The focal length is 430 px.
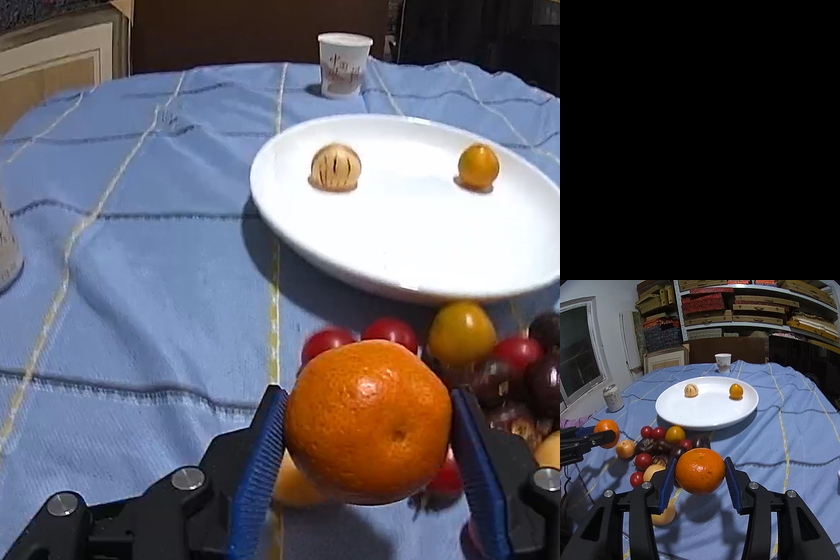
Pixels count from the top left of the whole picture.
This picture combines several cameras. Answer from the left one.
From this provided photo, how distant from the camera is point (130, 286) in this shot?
27.6cm

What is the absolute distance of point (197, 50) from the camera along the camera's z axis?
1.235 meters

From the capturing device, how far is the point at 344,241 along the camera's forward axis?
29.8 centimetres

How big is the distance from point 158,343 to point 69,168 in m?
0.276

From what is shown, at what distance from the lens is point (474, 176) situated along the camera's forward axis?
1.130 feet

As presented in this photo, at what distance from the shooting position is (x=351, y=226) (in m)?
0.312

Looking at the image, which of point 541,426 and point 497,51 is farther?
point 497,51

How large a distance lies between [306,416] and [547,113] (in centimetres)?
66.2

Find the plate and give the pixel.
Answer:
[515,278]

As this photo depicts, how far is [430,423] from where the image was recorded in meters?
0.099

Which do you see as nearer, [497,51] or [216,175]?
[216,175]

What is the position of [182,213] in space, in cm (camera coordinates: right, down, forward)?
(-8.0, -5.3, 34.3)

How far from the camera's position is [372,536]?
0.520ft

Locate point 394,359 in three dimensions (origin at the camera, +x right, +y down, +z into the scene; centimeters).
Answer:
(3.0, 2.1, 10.9)

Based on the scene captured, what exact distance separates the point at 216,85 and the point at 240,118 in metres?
0.135

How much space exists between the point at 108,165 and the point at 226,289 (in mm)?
234

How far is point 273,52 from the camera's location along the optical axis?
4.139ft
